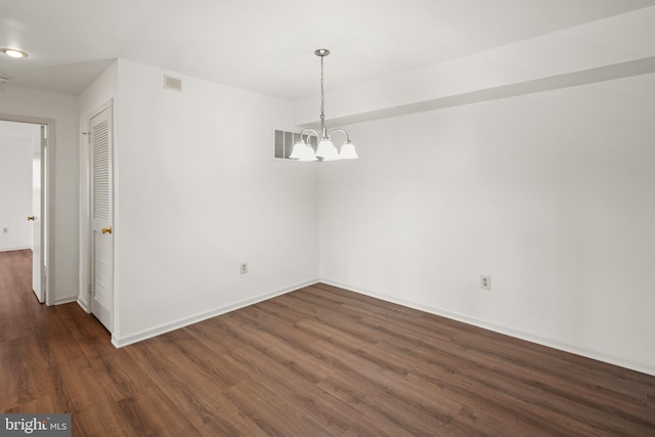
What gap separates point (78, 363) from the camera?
2.56 m

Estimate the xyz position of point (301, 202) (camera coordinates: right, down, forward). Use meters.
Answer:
(-0.36, -0.23, 4.54)

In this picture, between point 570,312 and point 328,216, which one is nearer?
point 570,312

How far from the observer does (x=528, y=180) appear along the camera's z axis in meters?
2.94

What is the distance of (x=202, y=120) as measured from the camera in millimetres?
3389

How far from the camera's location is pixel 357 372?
8.11 ft

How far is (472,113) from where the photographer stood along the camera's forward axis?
3.26 meters

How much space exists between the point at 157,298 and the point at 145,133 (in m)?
1.55

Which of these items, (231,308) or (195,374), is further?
(231,308)

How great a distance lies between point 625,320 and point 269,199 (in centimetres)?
360

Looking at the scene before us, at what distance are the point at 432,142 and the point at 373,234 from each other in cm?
132

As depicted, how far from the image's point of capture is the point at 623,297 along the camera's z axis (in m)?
2.53

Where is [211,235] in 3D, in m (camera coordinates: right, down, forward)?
(-1.26, 0.19, 3.53)

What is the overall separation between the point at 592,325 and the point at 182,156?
395 centimetres

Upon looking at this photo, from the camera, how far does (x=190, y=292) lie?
3365 millimetres

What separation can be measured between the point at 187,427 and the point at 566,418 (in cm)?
224

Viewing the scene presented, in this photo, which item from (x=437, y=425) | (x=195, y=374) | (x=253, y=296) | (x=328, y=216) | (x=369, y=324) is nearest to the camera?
(x=437, y=425)

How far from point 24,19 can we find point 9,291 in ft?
12.8

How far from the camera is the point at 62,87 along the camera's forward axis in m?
3.58

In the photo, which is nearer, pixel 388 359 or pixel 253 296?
pixel 388 359

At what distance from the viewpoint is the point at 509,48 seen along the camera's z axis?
2652 millimetres

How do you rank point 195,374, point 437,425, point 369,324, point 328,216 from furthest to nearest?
point 328,216 > point 369,324 > point 195,374 > point 437,425

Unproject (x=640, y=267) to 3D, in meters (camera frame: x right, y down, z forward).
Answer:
(2.37, 0.37, 2.47)
